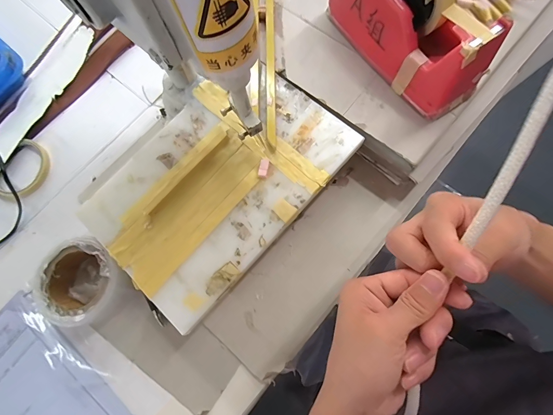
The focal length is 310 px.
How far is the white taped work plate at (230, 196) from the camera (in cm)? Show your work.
Edges: (306, 96), (130, 277)
Physical span ≈ 29.8 cm
Span in pixels = √((306 − 130)² + (277 − 96)²) = 252 px
Distance from the camera = focal length × physical span / span in pixels = 310 × 29.8 / 252 = 36.7 cm
